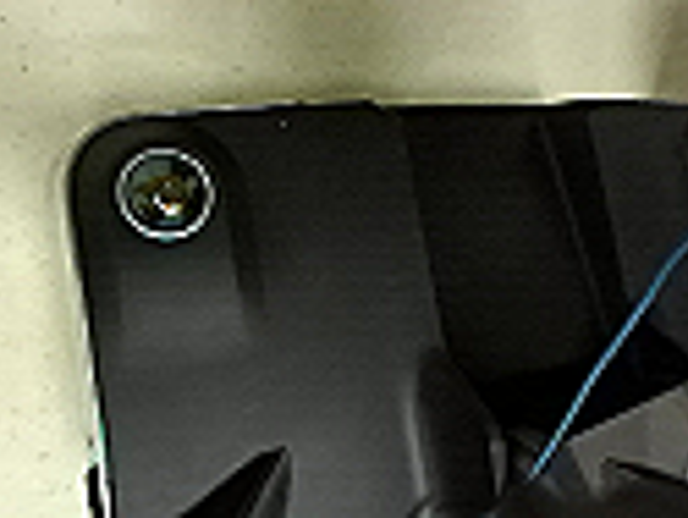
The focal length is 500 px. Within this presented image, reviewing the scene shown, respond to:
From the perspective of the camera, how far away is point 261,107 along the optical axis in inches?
13.34

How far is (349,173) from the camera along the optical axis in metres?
0.351

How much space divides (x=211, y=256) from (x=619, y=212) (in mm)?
356

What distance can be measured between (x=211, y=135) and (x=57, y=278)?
0.324 metres

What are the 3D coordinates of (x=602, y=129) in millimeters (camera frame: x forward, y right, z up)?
(448, 237, 119)

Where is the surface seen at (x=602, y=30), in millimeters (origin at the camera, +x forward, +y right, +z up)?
(833, 441, 391)

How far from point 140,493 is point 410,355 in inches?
7.31

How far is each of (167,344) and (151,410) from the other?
0.040m

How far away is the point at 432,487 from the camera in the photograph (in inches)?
13.03

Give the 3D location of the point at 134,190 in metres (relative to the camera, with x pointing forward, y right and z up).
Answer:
(0.298, -0.123, 0.041)

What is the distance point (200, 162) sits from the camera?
31.5cm

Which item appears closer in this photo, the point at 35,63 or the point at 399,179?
the point at 399,179

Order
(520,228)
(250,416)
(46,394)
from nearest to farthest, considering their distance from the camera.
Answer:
(250,416), (520,228), (46,394)

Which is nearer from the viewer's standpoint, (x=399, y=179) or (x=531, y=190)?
(x=399, y=179)

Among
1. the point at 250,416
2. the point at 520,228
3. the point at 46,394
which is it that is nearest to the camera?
the point at 250,416

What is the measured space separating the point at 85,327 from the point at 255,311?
0.098 metres

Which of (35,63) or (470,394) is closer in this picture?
(470,394)

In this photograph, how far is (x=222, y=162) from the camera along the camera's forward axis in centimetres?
32.4

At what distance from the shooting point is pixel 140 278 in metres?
0.304

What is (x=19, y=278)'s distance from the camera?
530mm

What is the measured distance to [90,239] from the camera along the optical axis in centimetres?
29.5

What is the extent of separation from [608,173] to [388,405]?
29.4 cm

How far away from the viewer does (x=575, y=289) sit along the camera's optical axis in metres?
0.444
